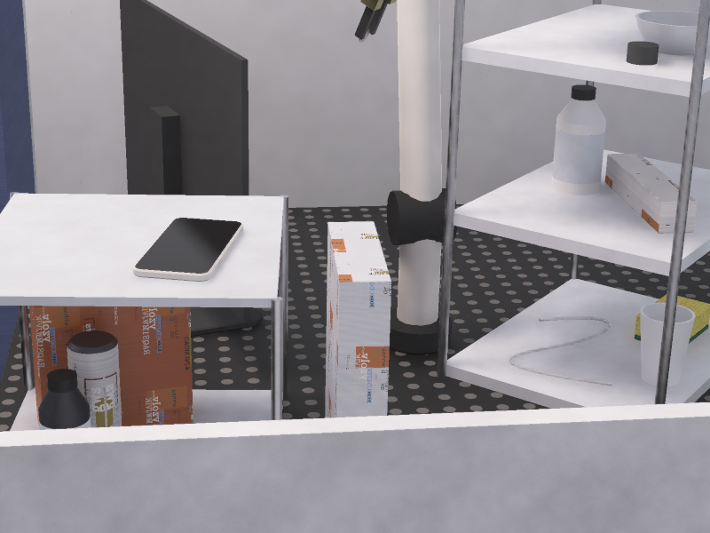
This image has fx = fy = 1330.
Question: Between the bottle at (579, 144) and the surface at (318, 62), which is nearer the lens? Tell me briefly.
Answer: The bottle at (579, 144), I think.

Question: Quick one: depth of the surface at (143, 333)? Tell me briefly.
Answer: Close to 1.46 m.

Question: I need to know: is the box at (357, 322) over 0.7 m from the camera? Answer yes or no.
Answer: Yes.

Question: Which sits in front relative to the camera, the surface at (467, 244) or the surface at (185, 377)? Tell me briefly.
Answer: The surface at (185, 377) is closer.

Question: From where this photo was taken, how far away is the cup at (654, 338)? Tell me briefly.
Answer: Somewhere near 1.60 m.

Question: how far apart the bottle at (579, 144) and the box at (357, 322)
Tell me briefly.
Answer: About 0.50 m, straight-line.

